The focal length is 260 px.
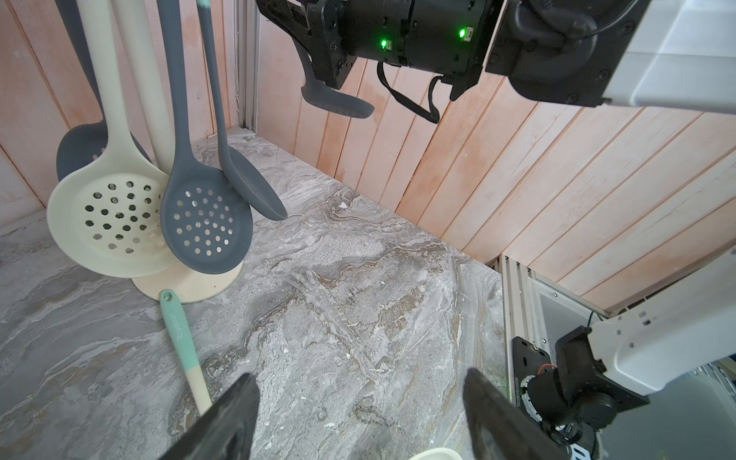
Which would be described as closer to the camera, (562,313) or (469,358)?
(469,358)

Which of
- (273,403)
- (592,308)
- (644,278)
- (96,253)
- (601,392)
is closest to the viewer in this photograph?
(96,253)

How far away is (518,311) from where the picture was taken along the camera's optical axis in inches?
20.77

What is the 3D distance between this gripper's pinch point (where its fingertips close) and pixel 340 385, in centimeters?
27.2

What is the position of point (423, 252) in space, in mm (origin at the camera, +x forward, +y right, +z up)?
(551, 133, -35)

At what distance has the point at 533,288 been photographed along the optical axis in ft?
1.93

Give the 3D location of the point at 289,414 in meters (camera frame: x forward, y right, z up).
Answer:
(0.296, -0.082, -0.192)

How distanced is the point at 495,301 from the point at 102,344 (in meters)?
0.60

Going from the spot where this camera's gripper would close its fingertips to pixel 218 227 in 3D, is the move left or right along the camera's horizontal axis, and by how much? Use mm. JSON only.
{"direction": "left", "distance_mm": 149}

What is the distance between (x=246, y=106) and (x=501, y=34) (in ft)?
1.98

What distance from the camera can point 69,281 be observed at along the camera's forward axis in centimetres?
31.0

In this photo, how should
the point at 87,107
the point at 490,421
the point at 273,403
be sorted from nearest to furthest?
the point at 490,421 < the point at 273,403 < the point at 87,107

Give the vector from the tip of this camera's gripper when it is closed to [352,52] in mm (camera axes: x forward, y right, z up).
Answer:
(127, -7, 198)

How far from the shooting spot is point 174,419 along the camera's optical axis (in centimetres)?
26.2

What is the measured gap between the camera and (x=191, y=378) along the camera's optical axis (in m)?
0.27

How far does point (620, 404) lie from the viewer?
12.36 inches

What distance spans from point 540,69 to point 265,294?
0.38 metres

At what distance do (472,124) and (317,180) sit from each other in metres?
0.34

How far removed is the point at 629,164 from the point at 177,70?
67.0 centimetres

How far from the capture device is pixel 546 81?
17.9 centimetres

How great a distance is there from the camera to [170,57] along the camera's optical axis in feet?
0.57

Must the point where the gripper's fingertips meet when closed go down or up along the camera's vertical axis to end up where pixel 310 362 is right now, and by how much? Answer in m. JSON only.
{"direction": "down", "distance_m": 0.106}

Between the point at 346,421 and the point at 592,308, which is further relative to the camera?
the point at 592,308

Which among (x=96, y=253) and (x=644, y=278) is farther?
(x=644, y=278)

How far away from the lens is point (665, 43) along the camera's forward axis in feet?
0.51

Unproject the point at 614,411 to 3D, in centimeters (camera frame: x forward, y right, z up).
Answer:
(31.4, 30.9, -20.1)

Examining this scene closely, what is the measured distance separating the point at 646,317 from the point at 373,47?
15.18 inches
